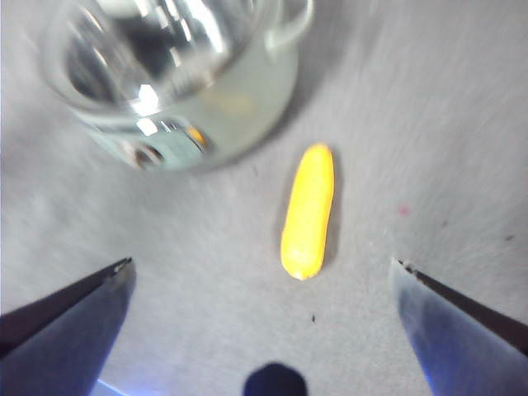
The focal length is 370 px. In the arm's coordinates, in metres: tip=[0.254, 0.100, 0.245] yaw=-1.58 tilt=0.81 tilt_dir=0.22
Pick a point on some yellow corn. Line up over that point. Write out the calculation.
Yellow corn: pixel (303, 242)
Where the gripper would land: (326, 324)
Error right in the picture ≈ -0.016 m
Error up in the picture ≈ 0.070 m
Picture right, in the arm's axes = (cos(yaw), sin(yaw)) = (cos(-1.58), sin(-1.58)) = (-0.009, -1.000)
Picture up, in the arm's axes = (-sin(yaw), cos(yaw)) = (1.000, -0.009)
Move = error right * picture right + error up * picture up = -0.016 * (-0.009, -1.000) + 0.070 * (1.000, -0.009) = (0.070, 0.015) m
Target = tip + move = (0.254, 0.100) + (0.070, 0.015) = (0.324, 0.115) m
Distance to move = sqrt(0.070^2 + 0.015^2) = 0.072 m
Lined up before the move (within 0.02 m)? 0.072 >= 0.02, so no
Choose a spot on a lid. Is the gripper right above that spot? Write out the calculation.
Lid: pixel (134, 55)
Where the gripper would land: (326, 324)
Error right in the picture ≈ -0.209 m
Error up in the picture ≈ 0.303 m
Picture right, in the arm's axes = (cos(yaw), sin(yaw)) = (cos(-1.58), sin(-1.58)) = (-0.009, -1.000)
Picture up, in the arm's axes = (-sin(yaw), cos(yaw)) = (1.000, -0.009)
Move = error right * picture right + error up * picture up = -0.209 * (-0.009, -1.000) + 0.303 * (1.000, -0.009) = (0.305, 0.206) m
Target = tip + move = (0.254, 0.100) + (0.305, 0.206) = (0.559, 0.306) m
Distance to move = sqrt(0.305^2 + 0.206^2) = 0.368 m
Lined up (within 0.02 m)? 0.368 >= 0.02, so no
